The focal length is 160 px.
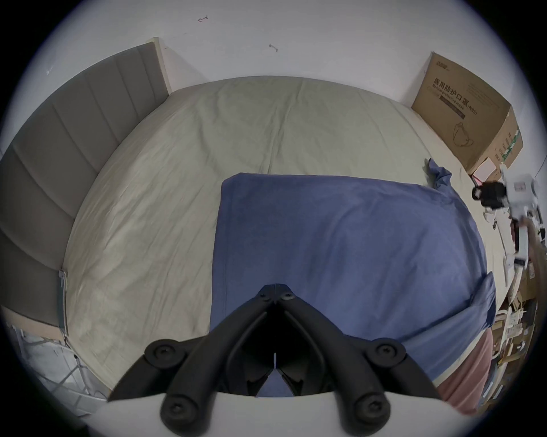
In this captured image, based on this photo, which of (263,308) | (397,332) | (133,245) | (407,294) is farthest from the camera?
(133,245)

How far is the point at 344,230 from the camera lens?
0.711 ft

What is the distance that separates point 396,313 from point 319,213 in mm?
189

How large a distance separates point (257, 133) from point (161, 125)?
0.345 metres

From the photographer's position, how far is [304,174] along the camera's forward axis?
26.4cm

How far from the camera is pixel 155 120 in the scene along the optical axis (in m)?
0.410

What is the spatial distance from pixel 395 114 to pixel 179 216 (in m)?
0.850

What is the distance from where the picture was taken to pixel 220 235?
0.211m

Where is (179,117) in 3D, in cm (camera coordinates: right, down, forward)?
(-30.0, -32.7, 39.4)

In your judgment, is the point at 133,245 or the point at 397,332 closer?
the point at 397,332

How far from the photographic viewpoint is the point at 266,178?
258 mm

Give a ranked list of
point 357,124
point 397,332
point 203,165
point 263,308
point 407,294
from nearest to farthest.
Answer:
point 263,308
point 397,332
point 407,294
point 203,165
point 357,124

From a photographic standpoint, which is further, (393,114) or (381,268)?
(393,114)

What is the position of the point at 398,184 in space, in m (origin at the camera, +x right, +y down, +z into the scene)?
(0.256, -0.071, 0.265)

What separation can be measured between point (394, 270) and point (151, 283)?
0.349 meters

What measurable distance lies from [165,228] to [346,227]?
273 mm

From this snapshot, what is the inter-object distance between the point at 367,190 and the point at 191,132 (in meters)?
0.415

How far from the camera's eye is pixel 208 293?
6.92 inches

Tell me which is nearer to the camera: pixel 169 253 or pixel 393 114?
pixel 169 253

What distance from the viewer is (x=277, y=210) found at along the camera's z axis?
22.9 centimetres

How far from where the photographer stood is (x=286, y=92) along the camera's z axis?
46.5 cm

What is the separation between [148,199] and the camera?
240 millimetres

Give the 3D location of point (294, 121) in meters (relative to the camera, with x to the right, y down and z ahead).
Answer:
(0.052, -0.243, 0.353)
